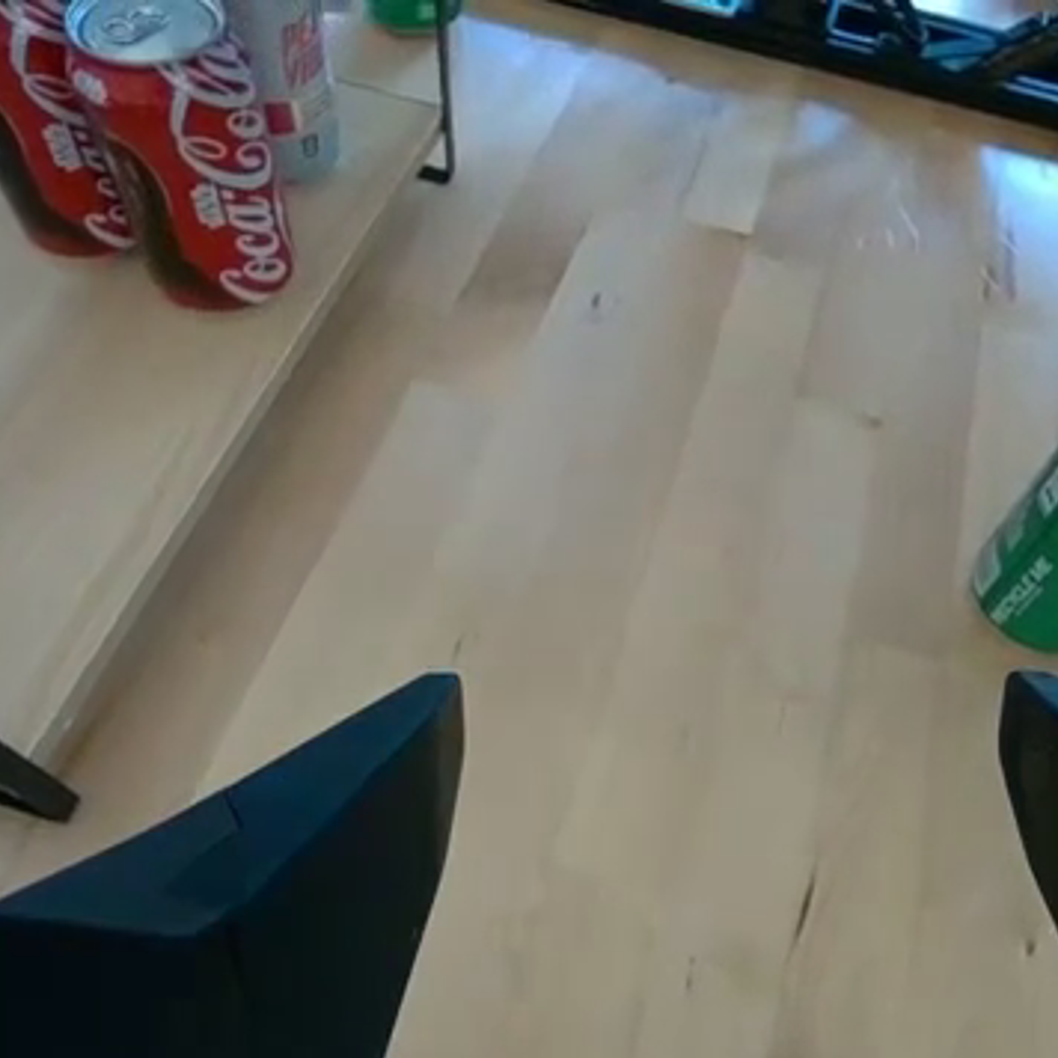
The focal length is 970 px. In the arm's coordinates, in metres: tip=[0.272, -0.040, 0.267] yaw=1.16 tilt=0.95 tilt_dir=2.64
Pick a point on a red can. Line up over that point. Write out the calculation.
Red can: pixel (158, 57)
Where the gripper would land: (563, 1036)
Offset right in the image ≈ -0.169 m
Offset up in the image ≈ 0.290 m
Image right, in the arm's axes = (cos(yaw), sin(yaw)) = (cos(1.16), sin(1.16)) = (0.399, 0.917)
Image up, in the arm's axes = (-sin(yaw), cos(yaw)) = (-0.917, 0.399)
Move = offset right × image right + offset up × image up = -0.169 × (0.399, 0.917) + 0.290 × (-0.917, 0.399) = (-0.333, -0.039) m
New position = tip + move = (0.272, -0.040) + (-0.333, -0.039) = (-0.061, -0.079) m
Length of the move = √((-0.333)² + (-0.039)²) = 0.335 m
Lined up already (within 0.02 m)? 0.335 ≥ 0.02, so no
